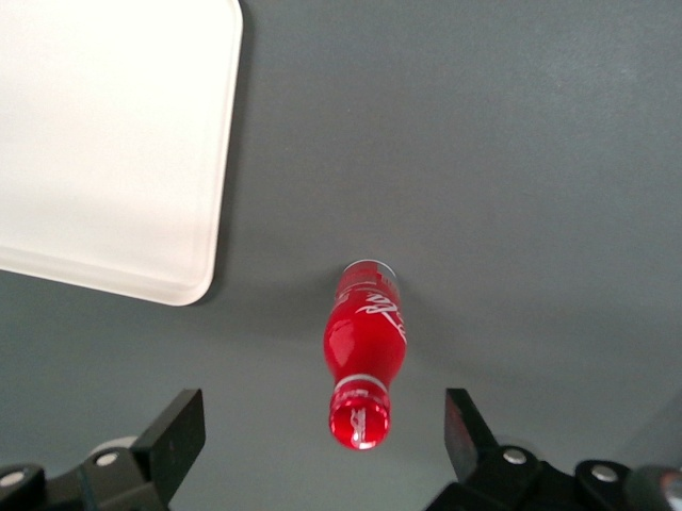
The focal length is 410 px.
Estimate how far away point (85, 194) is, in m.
0.35
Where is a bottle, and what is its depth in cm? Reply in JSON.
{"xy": [366, 341], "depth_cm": 23.0}
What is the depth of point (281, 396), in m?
0.40
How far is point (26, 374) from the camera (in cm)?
40.3
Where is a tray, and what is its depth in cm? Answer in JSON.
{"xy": [117, 89], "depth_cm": 32.8}
